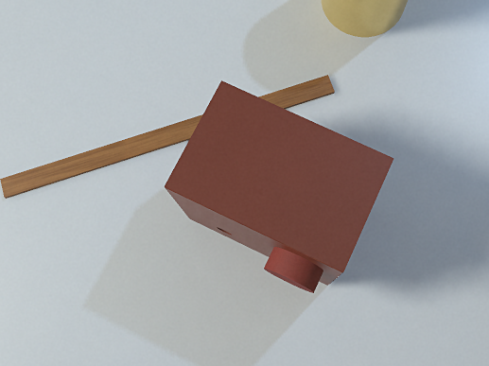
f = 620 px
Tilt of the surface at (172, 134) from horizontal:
0°
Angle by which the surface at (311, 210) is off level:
0°
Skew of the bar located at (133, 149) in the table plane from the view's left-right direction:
18°
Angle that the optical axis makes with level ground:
77°
